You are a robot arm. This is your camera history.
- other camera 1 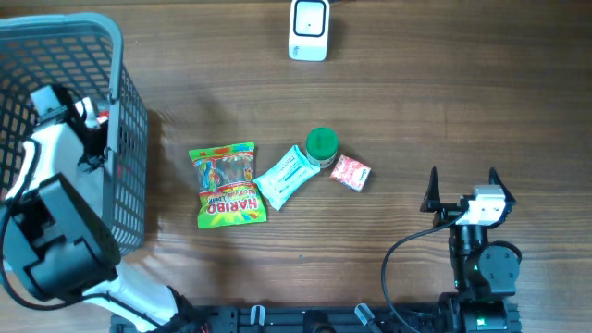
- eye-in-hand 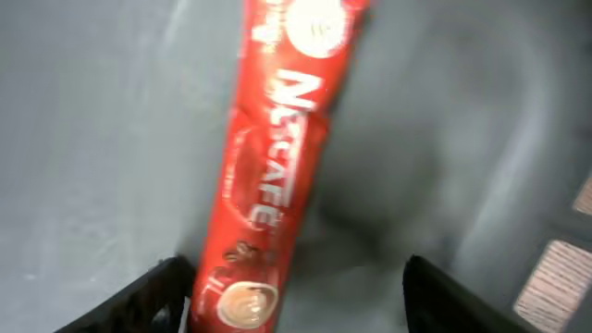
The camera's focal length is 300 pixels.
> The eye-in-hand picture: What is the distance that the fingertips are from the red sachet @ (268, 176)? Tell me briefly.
Roughly 3.6cm.
